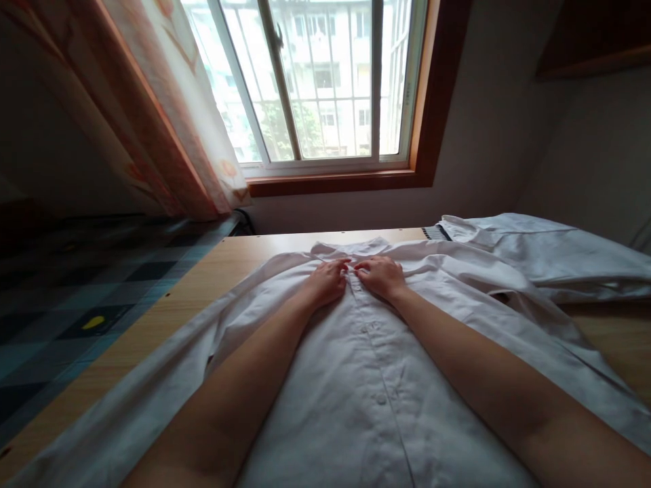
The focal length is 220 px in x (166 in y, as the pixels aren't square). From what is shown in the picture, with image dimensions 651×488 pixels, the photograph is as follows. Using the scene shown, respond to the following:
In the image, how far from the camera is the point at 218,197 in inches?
38.34

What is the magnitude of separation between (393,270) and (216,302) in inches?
12.12

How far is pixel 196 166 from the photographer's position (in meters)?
0.892

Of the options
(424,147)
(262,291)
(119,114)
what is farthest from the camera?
(424,147)

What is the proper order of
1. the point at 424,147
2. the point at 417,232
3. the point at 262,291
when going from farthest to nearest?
1. the point at 424,147
2. the point at 417,232
3. the point at 262,291

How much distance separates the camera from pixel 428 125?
0.881m

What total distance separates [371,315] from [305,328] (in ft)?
0.354

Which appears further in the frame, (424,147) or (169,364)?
(424,147)

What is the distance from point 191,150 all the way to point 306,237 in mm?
631

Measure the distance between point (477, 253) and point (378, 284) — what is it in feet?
0.768

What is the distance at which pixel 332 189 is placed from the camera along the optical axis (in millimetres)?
1147

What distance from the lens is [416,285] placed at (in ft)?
1.346

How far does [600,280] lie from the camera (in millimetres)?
309

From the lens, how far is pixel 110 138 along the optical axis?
867 millimetres

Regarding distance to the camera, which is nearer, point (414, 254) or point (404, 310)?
point (404, 310)

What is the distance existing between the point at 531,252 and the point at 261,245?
662mm

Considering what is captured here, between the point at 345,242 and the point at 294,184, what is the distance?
0.688m

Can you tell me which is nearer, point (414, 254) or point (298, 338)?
point (298, 338)

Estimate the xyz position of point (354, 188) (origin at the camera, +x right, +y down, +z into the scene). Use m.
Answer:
(0.159, -0.395, 1.153)

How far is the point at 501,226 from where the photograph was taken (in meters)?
0.517

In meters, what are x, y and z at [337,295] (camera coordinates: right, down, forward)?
(0.023, 0.121, 0.385)

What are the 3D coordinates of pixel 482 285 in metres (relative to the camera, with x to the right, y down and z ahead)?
(0.278, 0.098, 0.350)

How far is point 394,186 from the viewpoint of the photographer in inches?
44.04
